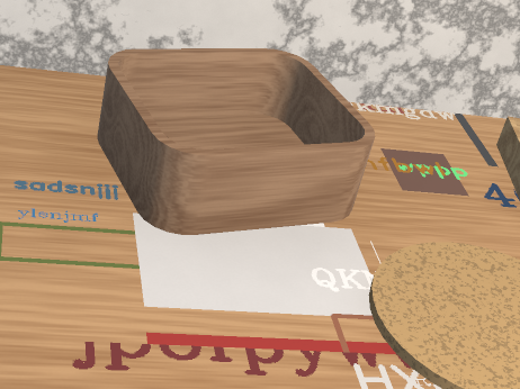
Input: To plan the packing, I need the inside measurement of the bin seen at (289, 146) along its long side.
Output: 8.2 cm
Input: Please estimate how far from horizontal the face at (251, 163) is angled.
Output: 90 degrees
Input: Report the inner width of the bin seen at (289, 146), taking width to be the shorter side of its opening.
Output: 7.2 cm
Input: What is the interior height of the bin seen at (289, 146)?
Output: 3.0 cm
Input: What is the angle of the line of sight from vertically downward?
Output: 58 degrees
